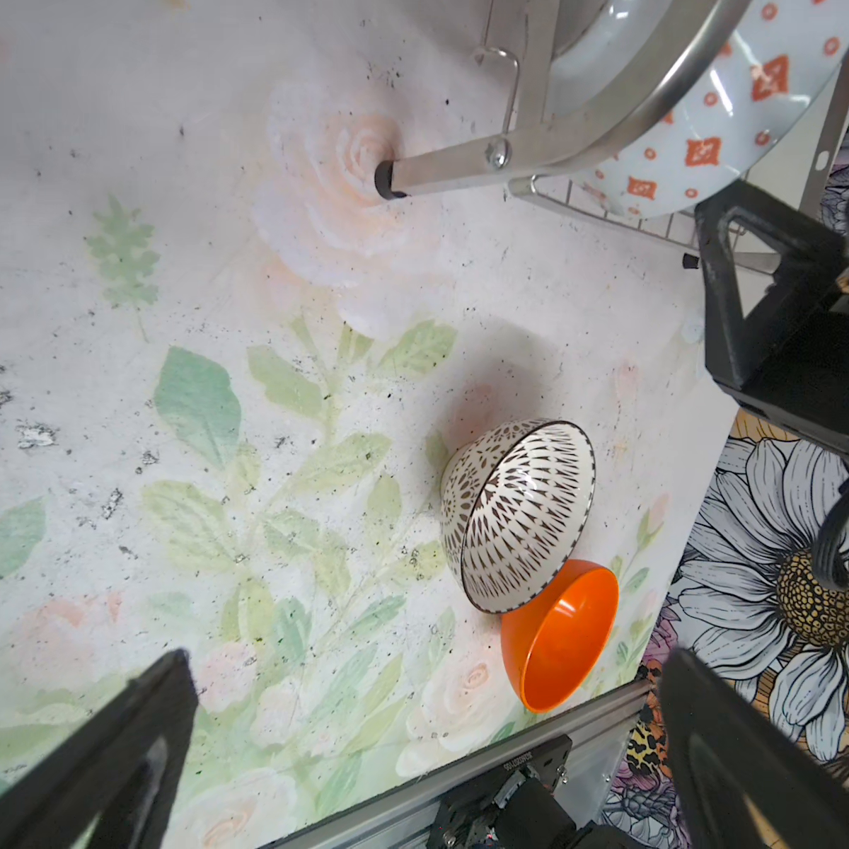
<question>If x were measured leftward from the right edge, which of the plain orange bowl located at column 561, row 638 and the image centre would have the higher x, the centre or the object?</question>
<answer>the centre</answer>
<question>If this photo were mirrored left to right, would the plain orange bowl located at column 561, row 638 end up on the left half?</question>
<answer>yes</answer>
